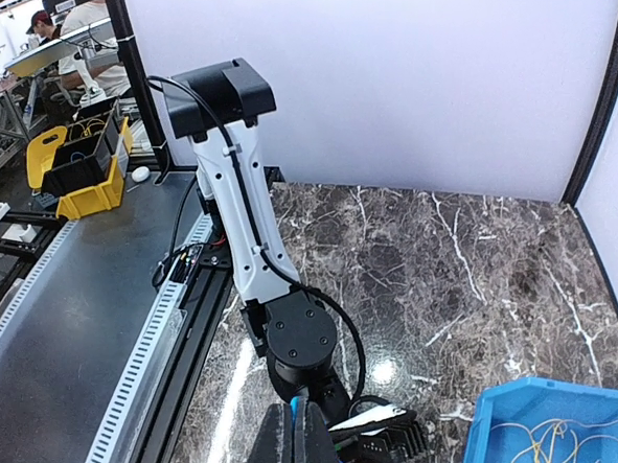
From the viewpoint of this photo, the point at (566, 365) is 43.1 cm away.
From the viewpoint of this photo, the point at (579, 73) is 53.3 cm away.
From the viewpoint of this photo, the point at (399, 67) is 61.7 cm away.
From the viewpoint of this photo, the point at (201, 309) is 56.0 cm away.
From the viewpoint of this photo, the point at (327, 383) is 32.1 cm away.
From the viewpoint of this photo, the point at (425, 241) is 64.0 cm away.
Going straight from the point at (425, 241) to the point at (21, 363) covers 78.6 cm.
